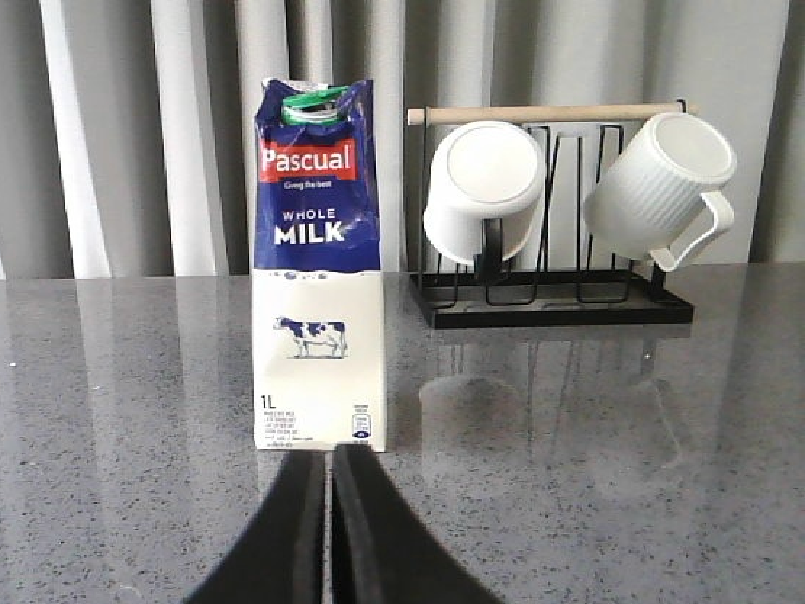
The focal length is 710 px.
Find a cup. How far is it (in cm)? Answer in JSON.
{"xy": [670, 173], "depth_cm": 54.4}
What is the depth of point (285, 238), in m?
0.362
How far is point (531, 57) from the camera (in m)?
0.754
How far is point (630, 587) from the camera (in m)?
0.300
